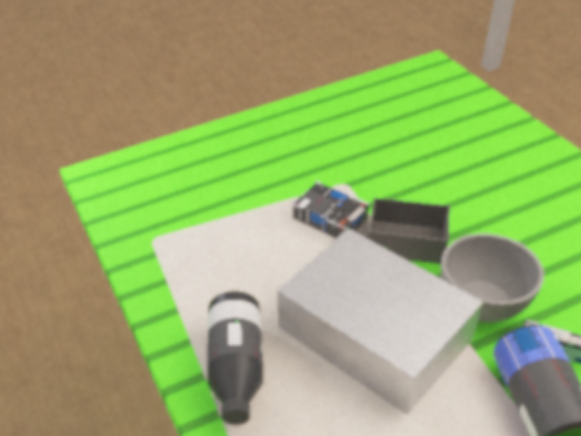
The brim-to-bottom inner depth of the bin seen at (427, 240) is 4 cm.
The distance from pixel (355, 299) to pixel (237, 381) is 16 cm.
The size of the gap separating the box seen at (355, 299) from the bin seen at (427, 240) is 3 cm.
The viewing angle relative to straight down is 48 degrees.
